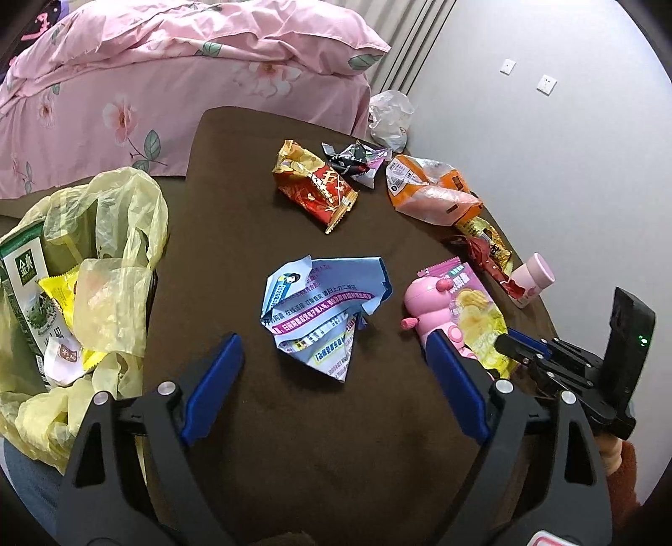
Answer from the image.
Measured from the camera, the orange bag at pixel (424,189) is twenty-six centimetres away.
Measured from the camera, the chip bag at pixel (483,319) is twenty-one centimetres away.
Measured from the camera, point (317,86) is thirty-five centimetres away.
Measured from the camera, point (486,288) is twenty-eight centimetres away.
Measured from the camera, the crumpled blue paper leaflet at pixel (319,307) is fourteen centimetres away.
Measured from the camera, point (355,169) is twenty-six centimetres away.
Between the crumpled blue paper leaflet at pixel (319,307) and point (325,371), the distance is three centimetres.
